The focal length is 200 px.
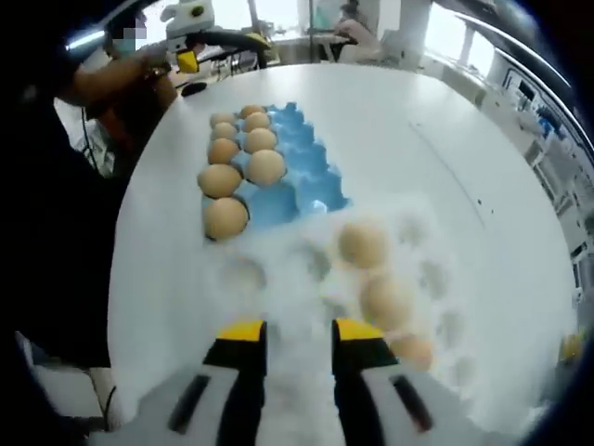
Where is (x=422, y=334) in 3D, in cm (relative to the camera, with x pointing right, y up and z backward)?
(9.2, -7.9, -10.9)

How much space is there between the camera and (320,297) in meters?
0.138

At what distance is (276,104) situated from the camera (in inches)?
13.23

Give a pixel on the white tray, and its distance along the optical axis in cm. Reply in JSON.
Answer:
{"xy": [274, 279], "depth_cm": 14.6}

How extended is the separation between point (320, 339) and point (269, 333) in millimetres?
37

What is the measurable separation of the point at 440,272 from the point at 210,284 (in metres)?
0.203

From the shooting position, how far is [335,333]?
88mm

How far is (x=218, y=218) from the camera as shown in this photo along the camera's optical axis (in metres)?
0.154

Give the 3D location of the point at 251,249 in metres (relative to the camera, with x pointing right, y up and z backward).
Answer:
(-0.040, -0.017, -0.157)

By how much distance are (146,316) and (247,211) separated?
0.169 m

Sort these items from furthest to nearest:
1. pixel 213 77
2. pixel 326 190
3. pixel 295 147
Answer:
pixel 213 77 > pixel 295 147 > pixel 326 190

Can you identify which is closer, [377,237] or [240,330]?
[240,330]

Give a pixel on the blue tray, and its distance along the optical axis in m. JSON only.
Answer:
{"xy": [311, 175], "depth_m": 0.204}

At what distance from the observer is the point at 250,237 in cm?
16.2

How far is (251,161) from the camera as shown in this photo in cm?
18.3

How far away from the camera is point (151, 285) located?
168 millimetres

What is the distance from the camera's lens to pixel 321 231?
161 millimetres

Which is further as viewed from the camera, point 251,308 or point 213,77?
point 213,77

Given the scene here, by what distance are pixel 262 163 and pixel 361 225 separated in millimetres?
109
